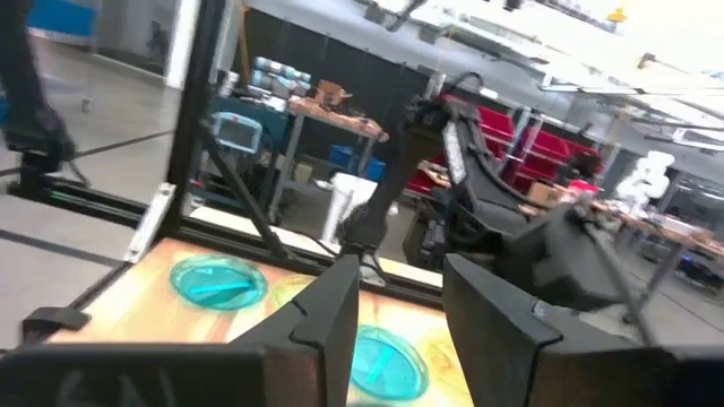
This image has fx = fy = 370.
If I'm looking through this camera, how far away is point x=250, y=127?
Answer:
2.517m
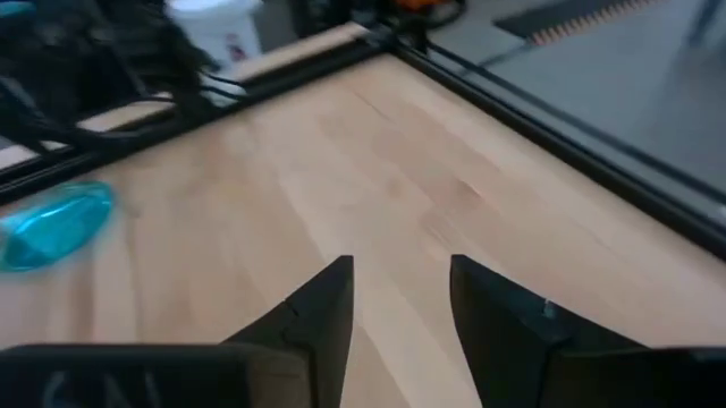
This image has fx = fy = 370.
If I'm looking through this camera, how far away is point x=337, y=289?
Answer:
0.080m
